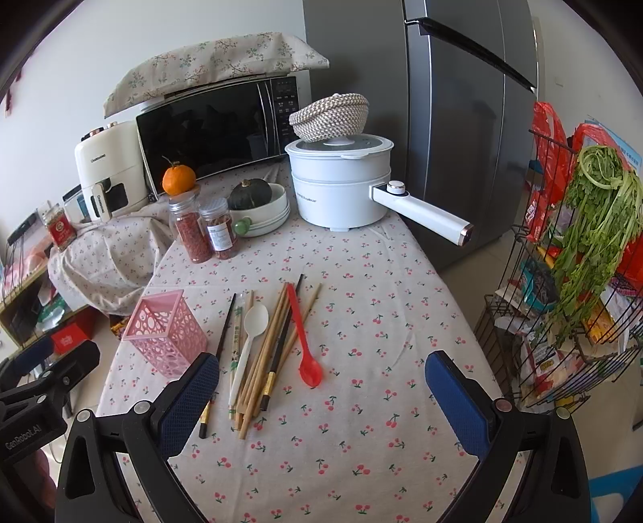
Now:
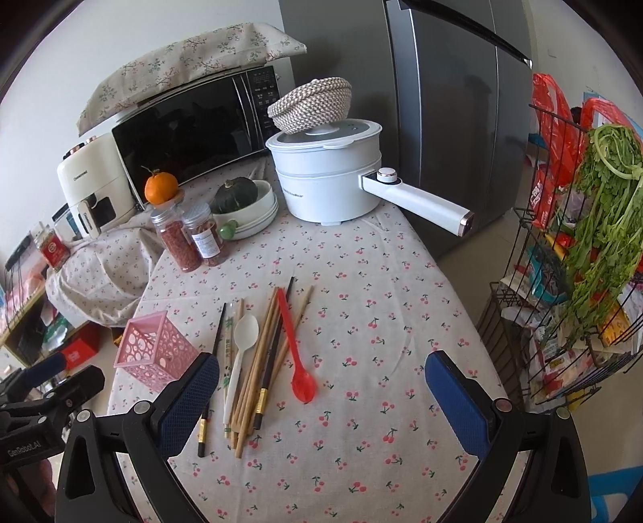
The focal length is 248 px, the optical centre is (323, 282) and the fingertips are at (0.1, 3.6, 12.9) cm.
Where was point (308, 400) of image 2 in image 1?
[315, 385]
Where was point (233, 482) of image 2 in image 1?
[234, 464]
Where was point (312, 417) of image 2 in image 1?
[318, 401]
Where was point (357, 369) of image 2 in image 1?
[362, 359]
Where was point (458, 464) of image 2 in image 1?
[457, 450]
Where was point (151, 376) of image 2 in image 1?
[159, 353]
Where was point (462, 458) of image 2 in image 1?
[461, 445]
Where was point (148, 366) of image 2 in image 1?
[159, 340]
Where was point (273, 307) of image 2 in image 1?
[283, 300]
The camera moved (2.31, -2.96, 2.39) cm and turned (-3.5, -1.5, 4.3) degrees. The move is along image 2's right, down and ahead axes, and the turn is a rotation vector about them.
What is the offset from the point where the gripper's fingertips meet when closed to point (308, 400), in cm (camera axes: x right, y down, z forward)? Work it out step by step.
Match in image 1: (315, 385)
Lens distortion: too large to triangulate
Depth by eye ≈ 26.1 cm
Right of the camera ≈ -1.7 cm
Down from the camera ≈ 13.4 cm
Offset = (right, down, depth) − fingertips = (-1.7, 13.4, 26.1) − (0.1, 3.6, 12.9) = (-1.8, 9.8, 13.2) cm
Between the fingers? no
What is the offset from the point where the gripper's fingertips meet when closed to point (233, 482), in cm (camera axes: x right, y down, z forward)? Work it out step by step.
Match in image 1: (234, 464)
Lens distortion: too large to triangulate
Depth by eye ≈ 19.8 cm
Right of the camera ≈ -10.2 cm
Down from the camera ≈ 22.4 cm
Offset = (right, down, depth) − fingertips = (-10.2, 22.4, 19.8) − (0.1, 3.6, 12.9) = (-10.3, 18.8, 6.9) cm
Between the fingers? no
